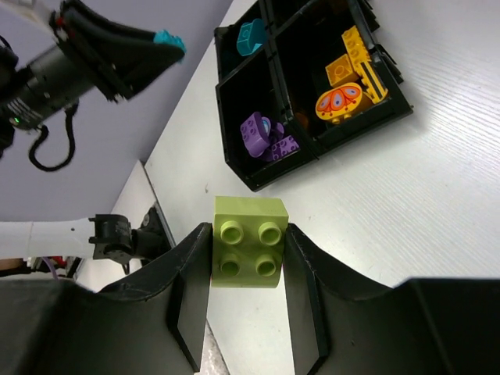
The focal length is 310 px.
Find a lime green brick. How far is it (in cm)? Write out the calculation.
Pixel: (251, 226)
Edges: (248, 286), (251, 197)
Span in the image = √((251 − 248)² + (286 − 197)²) = 89 px
True span ≈ 4.1 cm
Depth = focal length × true span / span in the image = 310 × 4.1 / 89 = 14.3 cm
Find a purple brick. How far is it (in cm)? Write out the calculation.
Pixel: (255, 140)
Edges: (253, 113), (256, 157)
Span in the image = √((256 − 253)² + (157 − 113)²) = 44 px
True span ≈ 6.5 cm
Depth = focal length × true span / span in the image = 310 × 6.5 / 44 = 45.8 cm
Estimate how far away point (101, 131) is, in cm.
77.5
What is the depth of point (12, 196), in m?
0.774
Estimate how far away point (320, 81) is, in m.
0.444
